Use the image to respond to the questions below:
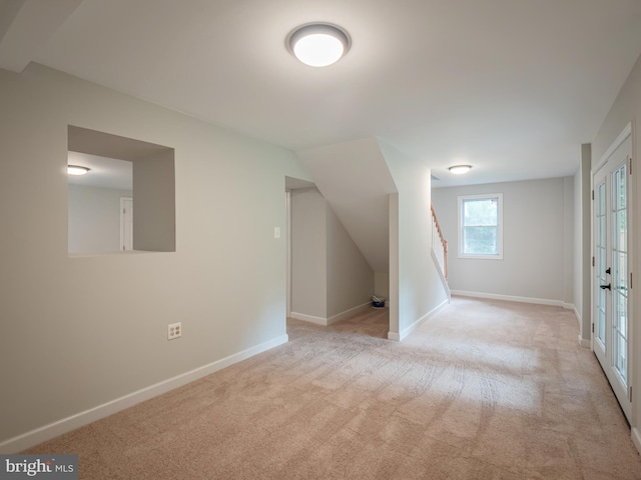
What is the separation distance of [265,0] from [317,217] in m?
3.41

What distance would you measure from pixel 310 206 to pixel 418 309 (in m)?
2.10

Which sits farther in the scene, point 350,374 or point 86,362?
point 350,374

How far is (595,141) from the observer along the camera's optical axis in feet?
11.3

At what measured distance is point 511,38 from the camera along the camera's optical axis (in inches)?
70.3

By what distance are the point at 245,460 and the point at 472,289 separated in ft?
20.2

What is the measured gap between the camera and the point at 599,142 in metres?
3.22

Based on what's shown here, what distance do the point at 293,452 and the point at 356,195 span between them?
3.16 m

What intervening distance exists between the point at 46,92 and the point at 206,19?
1.25m

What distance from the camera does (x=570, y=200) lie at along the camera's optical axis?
5.86 m

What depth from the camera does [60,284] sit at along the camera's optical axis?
85.7 inches

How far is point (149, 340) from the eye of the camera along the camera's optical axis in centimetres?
265

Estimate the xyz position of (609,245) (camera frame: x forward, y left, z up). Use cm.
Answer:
(287, -246, -5)

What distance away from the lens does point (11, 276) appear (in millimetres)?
1974

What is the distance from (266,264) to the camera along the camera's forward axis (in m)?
3.71

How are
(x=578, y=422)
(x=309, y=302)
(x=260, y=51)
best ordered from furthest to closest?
(x=309, y=302), (x=578, y=422), (x=260, y=51)

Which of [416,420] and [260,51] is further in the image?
[416,420]

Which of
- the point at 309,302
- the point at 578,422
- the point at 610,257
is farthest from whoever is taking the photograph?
the point at 309,302

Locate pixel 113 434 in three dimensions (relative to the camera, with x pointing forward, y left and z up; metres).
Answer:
(2.14, 1.31, -1.24)

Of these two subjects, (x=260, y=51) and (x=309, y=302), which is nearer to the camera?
(x=260, y=51)

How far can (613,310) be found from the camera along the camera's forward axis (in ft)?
9.08

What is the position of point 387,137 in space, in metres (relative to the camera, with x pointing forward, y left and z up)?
(3.58, -0.71, 1.09)

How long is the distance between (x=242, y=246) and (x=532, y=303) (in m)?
5.57
